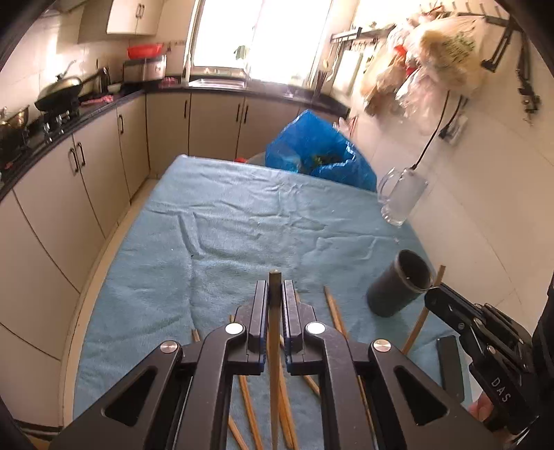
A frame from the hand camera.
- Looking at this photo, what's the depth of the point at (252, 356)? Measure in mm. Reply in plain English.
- It's 69 millimeters away.
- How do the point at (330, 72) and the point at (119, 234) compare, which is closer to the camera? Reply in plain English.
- It's the point at (119, 234).
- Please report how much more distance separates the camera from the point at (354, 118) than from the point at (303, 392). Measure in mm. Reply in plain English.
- Approximately 951 millimeters.
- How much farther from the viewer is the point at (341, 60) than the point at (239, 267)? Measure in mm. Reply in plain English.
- by 900 millimeters
